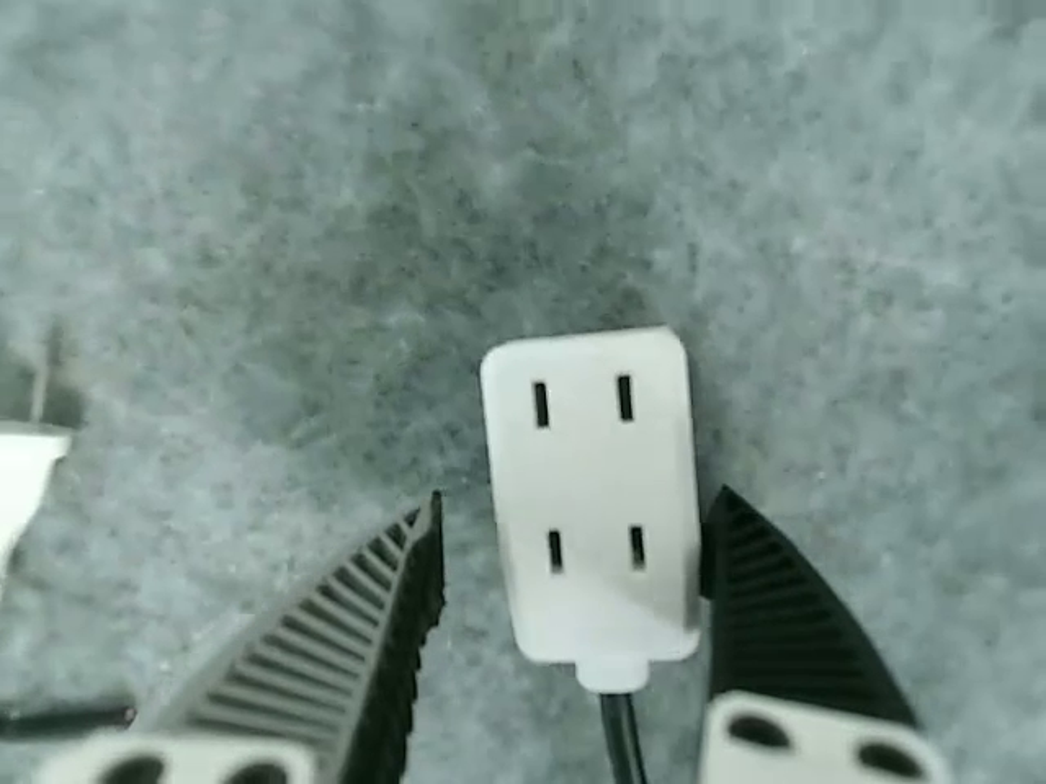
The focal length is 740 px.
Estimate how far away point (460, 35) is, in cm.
10.0
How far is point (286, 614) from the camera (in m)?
0.09
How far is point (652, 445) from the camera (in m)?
0.10
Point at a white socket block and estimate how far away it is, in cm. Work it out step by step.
Pixel: (585, 412)
Endpoints: (580, 336), (614, 692)
Size in the image = √((614 - 580)² + (692 - 336)²) = 358 px
True size ≈ 5.2 cm
Distance = focal length · true size / size in the image = 740 · 5.2 / 358 = 10.7 cm
